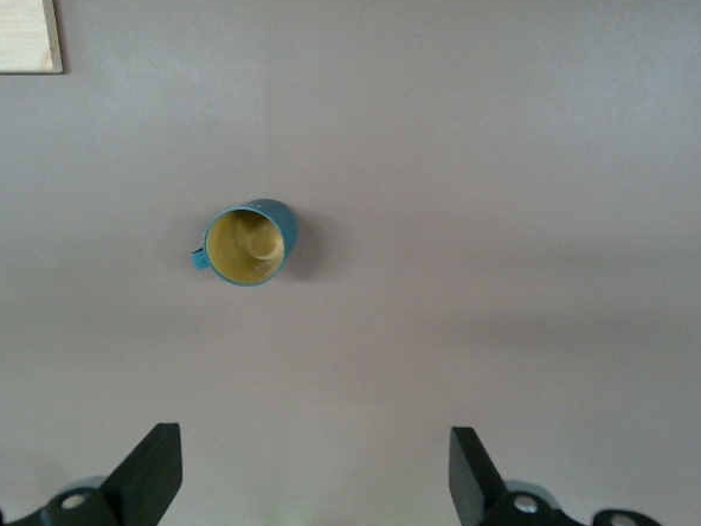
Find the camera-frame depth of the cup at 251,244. 21.8 in
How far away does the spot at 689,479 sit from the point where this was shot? 23.8 in
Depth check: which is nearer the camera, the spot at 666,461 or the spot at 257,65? The spot at 257,65
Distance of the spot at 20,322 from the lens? 23.5 in
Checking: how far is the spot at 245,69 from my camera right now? 19.8 in
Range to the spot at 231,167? 20.9 in
